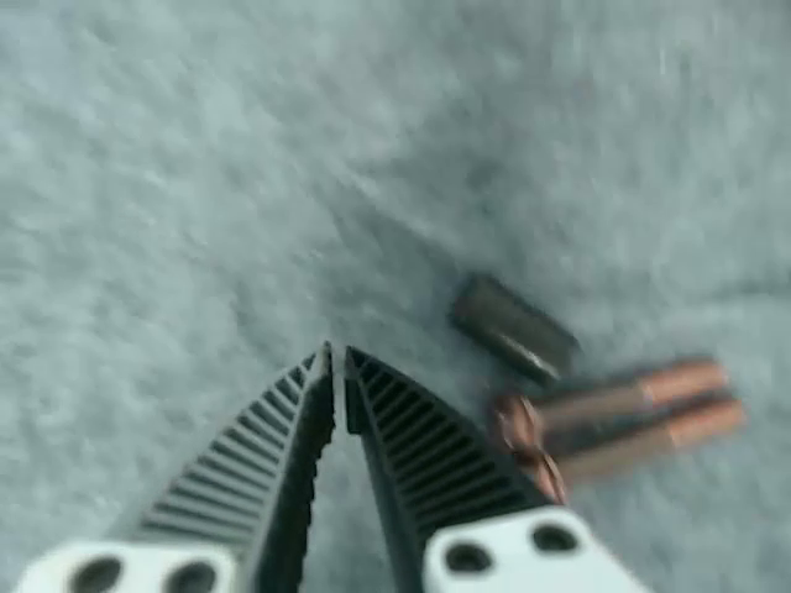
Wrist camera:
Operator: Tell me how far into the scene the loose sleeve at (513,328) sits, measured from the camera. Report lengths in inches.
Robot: Maybe 6.3 in.
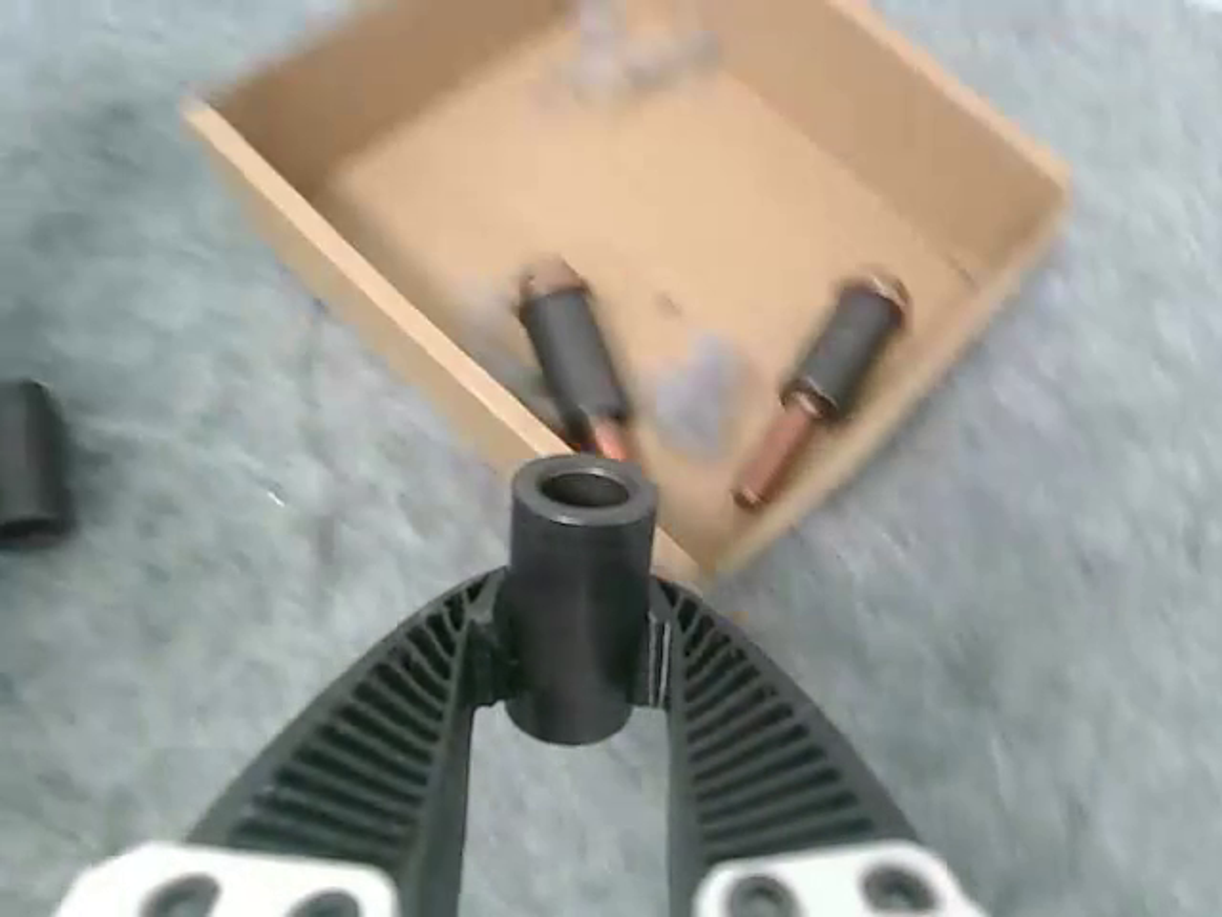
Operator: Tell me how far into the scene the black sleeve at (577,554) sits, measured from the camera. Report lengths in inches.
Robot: Maybe 4.2 in.
